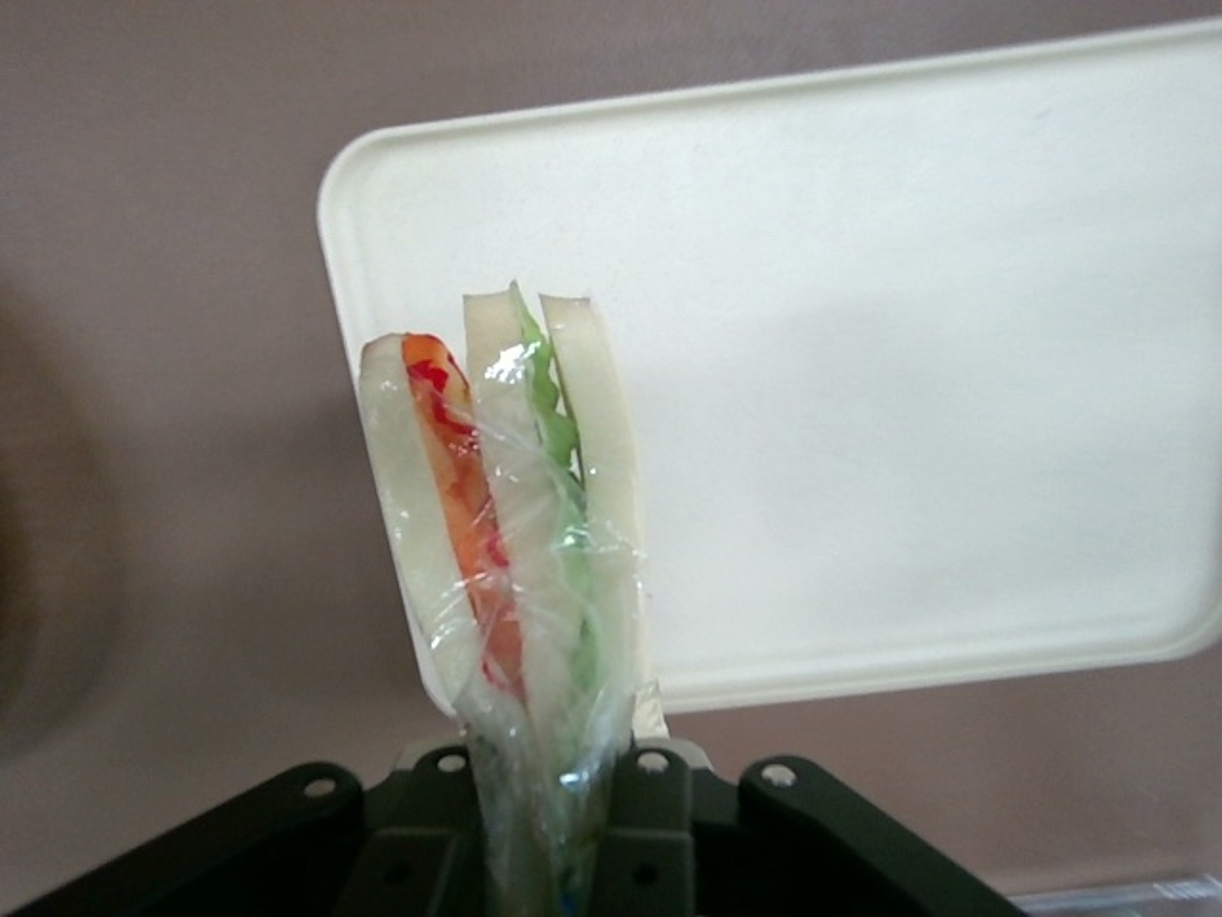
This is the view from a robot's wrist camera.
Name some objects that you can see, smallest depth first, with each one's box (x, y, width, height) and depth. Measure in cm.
clear plastic package: [359, 287, 283, 628]; 15.0 cm
white rectangular tray: [319, 21, 903, 690]; 30.8 cm

